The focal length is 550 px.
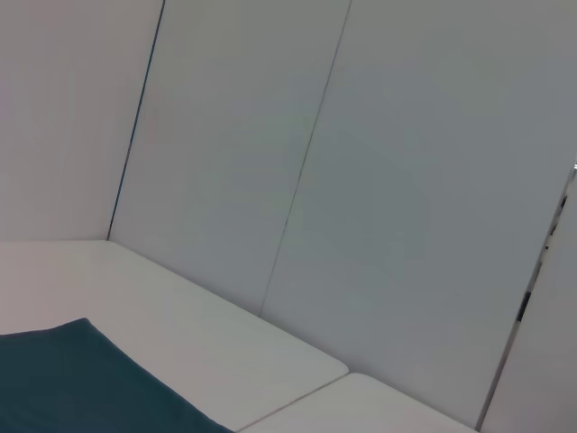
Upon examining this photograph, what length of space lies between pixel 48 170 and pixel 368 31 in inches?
23.10

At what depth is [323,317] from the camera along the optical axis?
2.924 ft

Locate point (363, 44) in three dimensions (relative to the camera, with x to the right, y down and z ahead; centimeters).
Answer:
(12.6, -27.3, 85.9)

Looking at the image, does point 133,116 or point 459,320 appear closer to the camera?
point 459,320

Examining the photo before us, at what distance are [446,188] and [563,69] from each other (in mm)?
209

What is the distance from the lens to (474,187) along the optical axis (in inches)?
30.34

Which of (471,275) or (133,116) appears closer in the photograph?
(471,275)

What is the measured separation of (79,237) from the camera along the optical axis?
106.7 cm

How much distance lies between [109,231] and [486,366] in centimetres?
75.2

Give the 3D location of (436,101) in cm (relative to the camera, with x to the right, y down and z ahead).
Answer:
(22.3, -17.2, 79.9)

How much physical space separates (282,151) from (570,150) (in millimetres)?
430

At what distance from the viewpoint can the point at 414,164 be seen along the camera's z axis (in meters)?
0.815

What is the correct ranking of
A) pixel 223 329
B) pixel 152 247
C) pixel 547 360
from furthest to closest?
pixel 152 247
pixel 223 329
pixel 547 360

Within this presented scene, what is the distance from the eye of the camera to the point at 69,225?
1.036 meters

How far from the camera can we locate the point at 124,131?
1075mm

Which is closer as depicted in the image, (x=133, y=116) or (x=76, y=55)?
(x=76, y=55)

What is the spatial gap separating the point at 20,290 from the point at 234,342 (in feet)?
1.007

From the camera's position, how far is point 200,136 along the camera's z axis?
1016mm

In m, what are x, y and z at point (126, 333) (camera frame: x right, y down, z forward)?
(-0.207, 0.151, 0.735)

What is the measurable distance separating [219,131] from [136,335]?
0.416 meters

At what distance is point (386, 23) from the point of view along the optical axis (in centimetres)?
84.0

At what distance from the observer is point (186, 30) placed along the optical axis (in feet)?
3.376

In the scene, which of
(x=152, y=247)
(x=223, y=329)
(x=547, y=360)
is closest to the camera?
(x=547, y=360)
